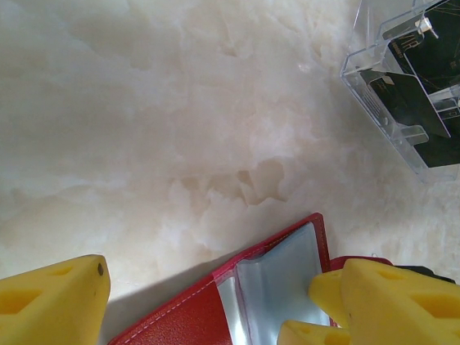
How far ahead of the fingertips is the black rectangular VIP card at column 445, row 54, measured along the gripper's pointing direction? Answer: approximately 7.5 inches
If the gripper were to line up with the black rectangular VIP card at column 445, row 54, would it shift left or right? Answer: right
Wrist camera view: which way, up or down, to aim the gripper at the black rectangular VIP card at column 445, row 54? Answer: up
